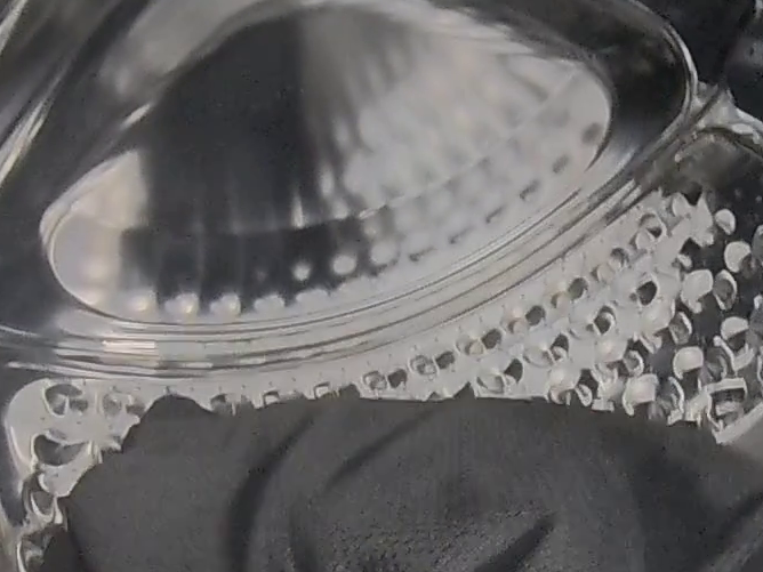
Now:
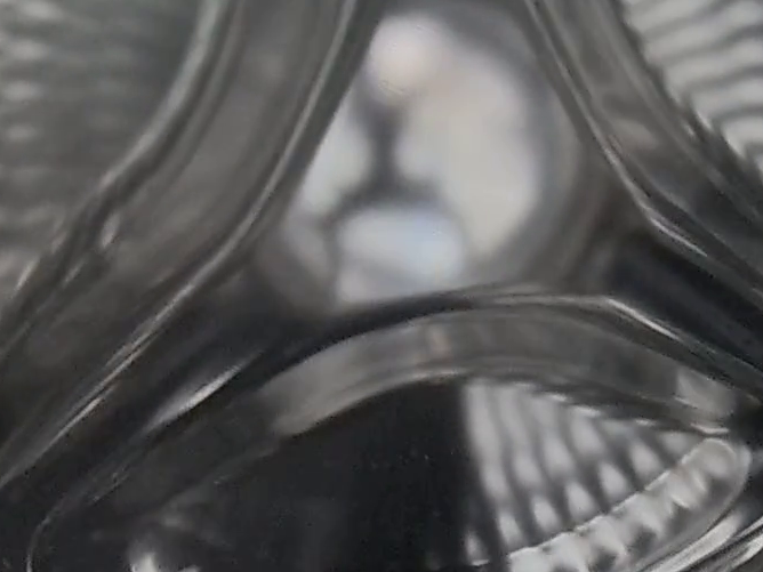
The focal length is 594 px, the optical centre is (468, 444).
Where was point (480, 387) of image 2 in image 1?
[337, 20]
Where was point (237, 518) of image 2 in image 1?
[137, 196]
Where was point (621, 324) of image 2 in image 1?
out of view
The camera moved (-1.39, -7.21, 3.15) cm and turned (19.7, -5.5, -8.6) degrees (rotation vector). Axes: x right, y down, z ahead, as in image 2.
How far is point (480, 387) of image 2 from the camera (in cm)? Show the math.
Same point in image 1: (337, 20)
Lens distortion: too large to triangulate
Depth by eye: about 20.7 cm
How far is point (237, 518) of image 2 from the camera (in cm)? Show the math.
Same point in image 1: (137, 196)
Lens distortion: too large to triangulate
Depth by eye: about 22.8 cm
